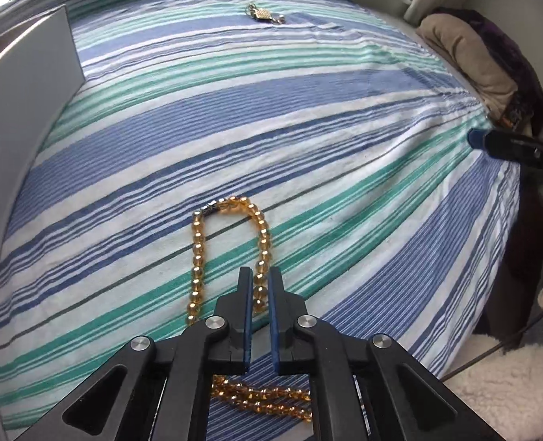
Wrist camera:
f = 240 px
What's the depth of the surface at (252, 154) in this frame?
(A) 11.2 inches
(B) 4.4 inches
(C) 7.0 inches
C
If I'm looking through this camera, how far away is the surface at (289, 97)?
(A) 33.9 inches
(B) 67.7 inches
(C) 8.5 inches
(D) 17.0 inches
C
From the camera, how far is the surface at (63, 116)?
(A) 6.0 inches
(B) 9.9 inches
A
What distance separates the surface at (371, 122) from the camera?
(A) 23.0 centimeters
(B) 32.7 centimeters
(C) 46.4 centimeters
A
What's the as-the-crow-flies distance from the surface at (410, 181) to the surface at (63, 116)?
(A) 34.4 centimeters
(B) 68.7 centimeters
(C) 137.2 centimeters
A
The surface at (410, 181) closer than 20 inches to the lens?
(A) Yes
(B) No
A
